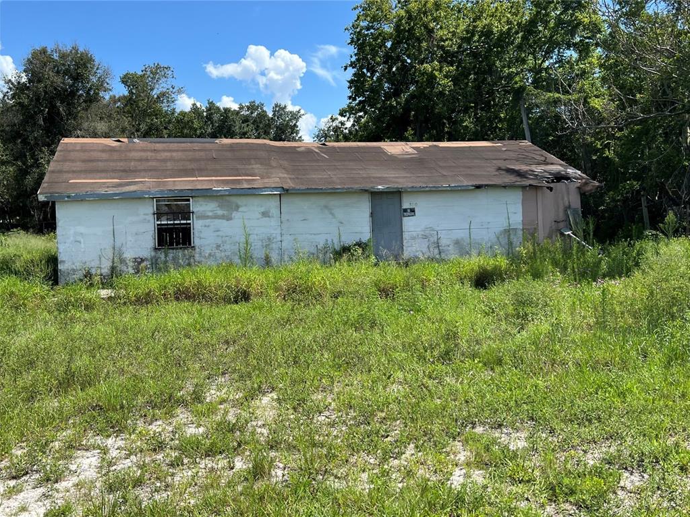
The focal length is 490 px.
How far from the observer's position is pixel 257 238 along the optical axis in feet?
43.8

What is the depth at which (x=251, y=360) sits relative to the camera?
232 inches

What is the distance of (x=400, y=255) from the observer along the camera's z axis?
1449 centimetres

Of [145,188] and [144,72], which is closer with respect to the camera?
[145,188]

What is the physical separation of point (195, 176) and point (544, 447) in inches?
465

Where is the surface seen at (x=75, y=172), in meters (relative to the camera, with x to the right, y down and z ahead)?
(-7.13, -2.29, 13.02)

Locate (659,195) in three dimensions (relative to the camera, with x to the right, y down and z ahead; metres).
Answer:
(12.57, -2.53, 19.63)

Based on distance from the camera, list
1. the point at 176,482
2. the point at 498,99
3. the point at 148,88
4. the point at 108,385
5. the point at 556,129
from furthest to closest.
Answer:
the point at 148,88 > the point at 498,99 > the point at 556,129 > the point at 108,385 > the point at 176,482

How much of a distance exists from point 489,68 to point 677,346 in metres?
24.0

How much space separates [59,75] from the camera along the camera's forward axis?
84.9ft

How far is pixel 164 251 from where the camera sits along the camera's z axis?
1282 centimetres

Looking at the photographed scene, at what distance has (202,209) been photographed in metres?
13.0

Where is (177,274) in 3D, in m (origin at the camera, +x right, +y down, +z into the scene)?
(-3.66, 0.34, 10.72)

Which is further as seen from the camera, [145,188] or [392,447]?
[145,188]

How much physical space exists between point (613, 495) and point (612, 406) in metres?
1.29

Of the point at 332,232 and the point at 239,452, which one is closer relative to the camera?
the point at 239,452

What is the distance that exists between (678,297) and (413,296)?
400cm

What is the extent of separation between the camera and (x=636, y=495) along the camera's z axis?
126 inches

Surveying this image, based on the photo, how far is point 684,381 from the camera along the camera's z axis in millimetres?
4783

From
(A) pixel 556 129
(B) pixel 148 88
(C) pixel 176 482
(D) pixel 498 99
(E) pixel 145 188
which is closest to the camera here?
(C) pixel 176 482

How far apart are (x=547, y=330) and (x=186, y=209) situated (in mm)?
9699

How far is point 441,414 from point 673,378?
8.07 ft

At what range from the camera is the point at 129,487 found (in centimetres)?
343
